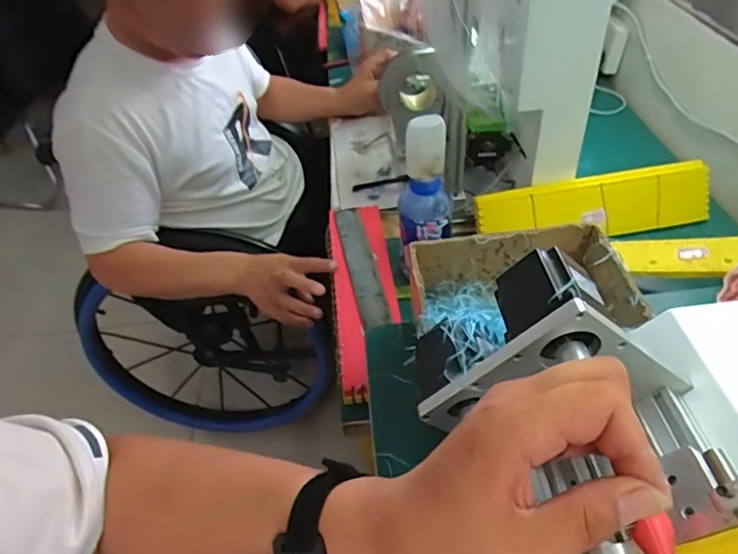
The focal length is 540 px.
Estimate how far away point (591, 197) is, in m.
0.79
